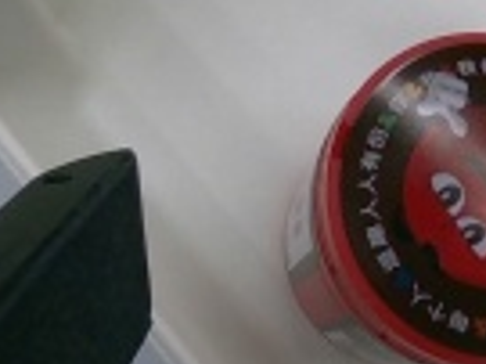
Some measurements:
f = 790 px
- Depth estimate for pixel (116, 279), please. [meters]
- Approx. 0.09 metres.
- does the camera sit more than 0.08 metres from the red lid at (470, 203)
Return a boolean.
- True
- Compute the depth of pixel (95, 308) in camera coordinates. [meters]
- Approx. 0.09 metres.
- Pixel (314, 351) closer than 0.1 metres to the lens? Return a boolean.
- False
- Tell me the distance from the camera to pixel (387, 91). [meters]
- Approx. 0.14 metres.
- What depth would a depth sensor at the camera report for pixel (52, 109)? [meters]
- Approx. 0.21 metres.
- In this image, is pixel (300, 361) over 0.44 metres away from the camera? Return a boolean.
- False
